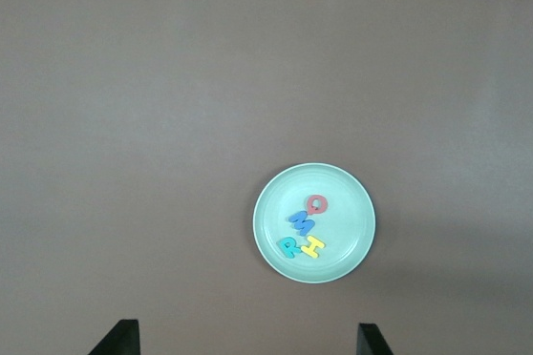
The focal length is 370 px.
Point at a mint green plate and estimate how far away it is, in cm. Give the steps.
Position in the image: (344, 226)
Endpoints: (253, 223), (374, 223)
Apparent size = 374 − 253 = 121 px
Physical size ≈ 19.9 cm
Distance = focal length × physical size / apparent size = 370 × 19.9 / 121 = 60.9 cm
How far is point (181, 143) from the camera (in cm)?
63.0
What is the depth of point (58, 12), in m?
0.62
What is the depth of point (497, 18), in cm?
59.2
